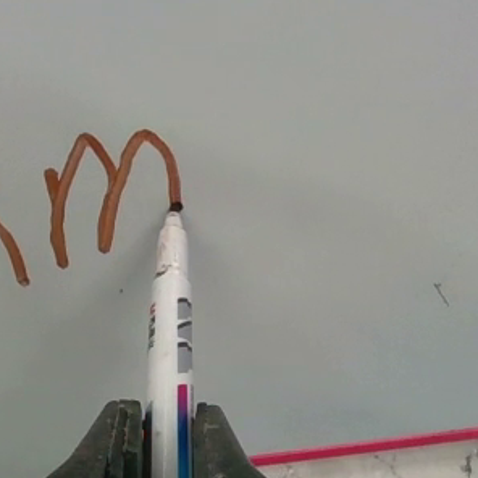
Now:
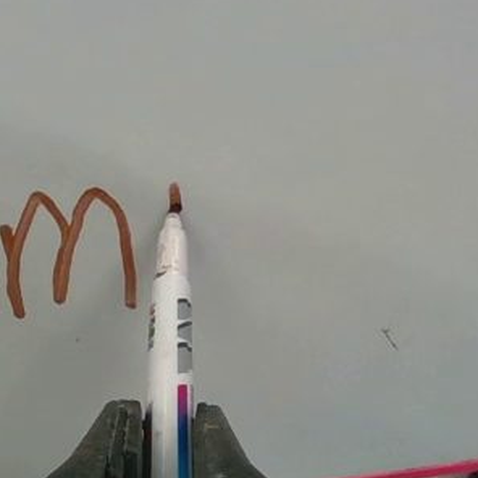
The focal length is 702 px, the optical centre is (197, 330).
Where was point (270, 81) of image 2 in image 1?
[332, 16]
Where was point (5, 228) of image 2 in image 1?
[50, 172]
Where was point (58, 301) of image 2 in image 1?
[103, 250]
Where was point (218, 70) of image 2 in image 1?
[279, 3]
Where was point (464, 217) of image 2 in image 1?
out of view
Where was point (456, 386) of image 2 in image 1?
out of view
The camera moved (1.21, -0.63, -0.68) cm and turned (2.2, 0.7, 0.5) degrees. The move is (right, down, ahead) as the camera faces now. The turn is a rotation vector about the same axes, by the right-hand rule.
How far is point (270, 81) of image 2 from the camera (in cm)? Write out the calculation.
Match in image 1: (332, 16)
Lens distortion: small
Corrected for the turn = (332, 16) rotated by (-2.2, -0.7, -0.5) degrees = (318, 47)
Shift in x = 318 − 270 = 48 px
Pixels from centre = 318 − 197 = 121 px
Depth = (focal length × move right − pixels from centre × move ahead) ÷ shift = (702 × 1.21 − 121 × (-0.68)) ÷ 48 = (849.42 − (-82.28)) ÷ 48 = 931.7 ÷ 48 = 19.4 cm
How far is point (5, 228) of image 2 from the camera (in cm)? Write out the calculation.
Match in image 1: (50, 172)
Lens distortion: small
Corrected for the turn = (50, 172) rotated by (-2.2, -0.7, -0.5) degrees = (41, 201)
Shift in x = 41 − 5 = 36 px
Pixels from centre = 41 − 197 = -156 px
Depth = (focal length × move right − pixels from centre × move ahead) ÷ shift = (702 × 1.21 − (-156) × (-0.68)) ÷ 36 = (849.42 − 106.08) ÷ 36 = 743.34 ÷ 36 = 20.6 cm
